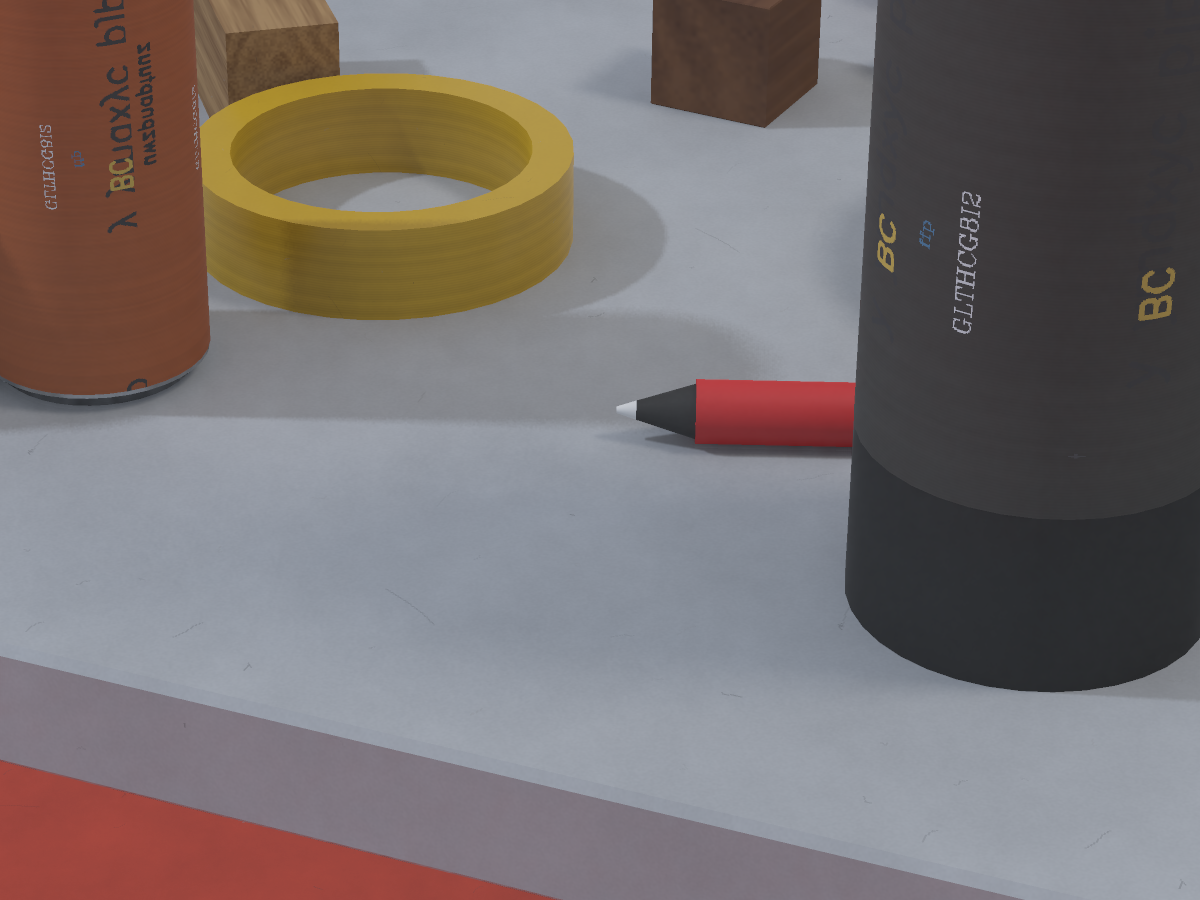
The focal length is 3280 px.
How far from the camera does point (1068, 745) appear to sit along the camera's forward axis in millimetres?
640

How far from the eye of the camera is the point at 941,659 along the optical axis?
66.0 cm

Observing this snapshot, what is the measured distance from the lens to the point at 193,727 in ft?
2.152

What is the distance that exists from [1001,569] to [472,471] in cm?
13.9

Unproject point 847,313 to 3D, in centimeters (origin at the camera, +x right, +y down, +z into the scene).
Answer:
(6.0, -3.3, 80.1)

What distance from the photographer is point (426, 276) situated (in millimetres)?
791

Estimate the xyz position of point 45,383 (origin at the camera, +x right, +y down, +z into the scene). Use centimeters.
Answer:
(-12.6, -1.5, 74.9)

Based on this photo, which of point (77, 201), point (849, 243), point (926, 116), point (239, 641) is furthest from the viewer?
point (849, 243)

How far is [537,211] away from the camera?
2.636 feet

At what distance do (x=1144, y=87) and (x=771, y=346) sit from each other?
20.5 cm

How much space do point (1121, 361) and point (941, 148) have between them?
54 millimetres

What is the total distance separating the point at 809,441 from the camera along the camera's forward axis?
737mm

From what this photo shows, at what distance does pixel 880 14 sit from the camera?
2.042ft

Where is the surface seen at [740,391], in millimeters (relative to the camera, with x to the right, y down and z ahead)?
(31, -13, 736)

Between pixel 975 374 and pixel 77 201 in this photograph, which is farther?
pixel 77 201

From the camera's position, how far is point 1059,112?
1.954 feet

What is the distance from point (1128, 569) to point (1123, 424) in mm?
34

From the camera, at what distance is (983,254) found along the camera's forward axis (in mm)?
614

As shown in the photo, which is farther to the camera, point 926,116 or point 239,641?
point 239,641

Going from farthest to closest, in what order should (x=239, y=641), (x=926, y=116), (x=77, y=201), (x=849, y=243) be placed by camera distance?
1. (x=849, y=243)
2. (x=77, y=201)
3. (x=239, y=641)
4. (x=926, y=116)

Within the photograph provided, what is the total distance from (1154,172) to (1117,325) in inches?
1.23

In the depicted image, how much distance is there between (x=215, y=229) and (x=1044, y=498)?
256 mm

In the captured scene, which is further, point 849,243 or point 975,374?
point 849,243
